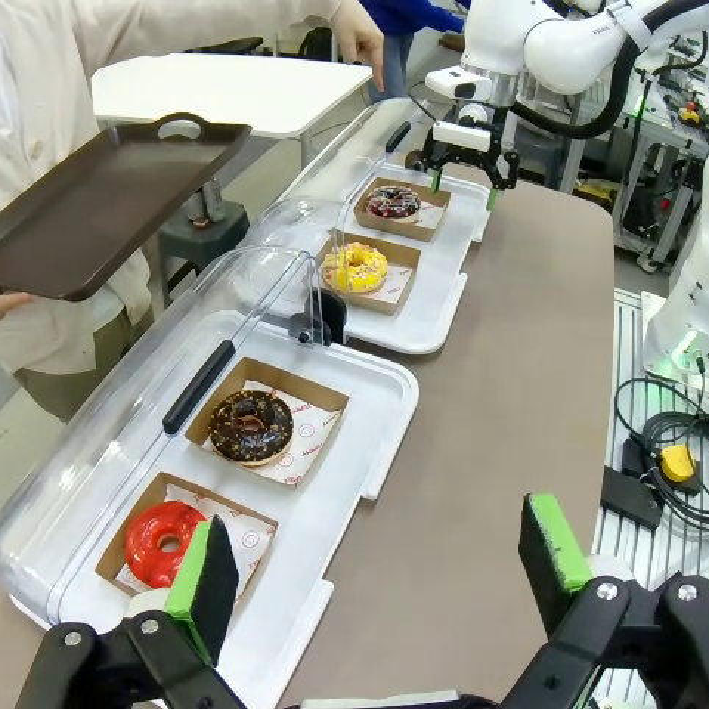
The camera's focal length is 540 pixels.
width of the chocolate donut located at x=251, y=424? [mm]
Around 91 millimeters

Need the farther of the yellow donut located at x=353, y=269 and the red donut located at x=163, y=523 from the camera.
The yellow donut

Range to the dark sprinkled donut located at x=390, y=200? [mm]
Around 867 millimeters

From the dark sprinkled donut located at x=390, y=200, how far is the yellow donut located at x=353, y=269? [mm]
Around 195 millimeters

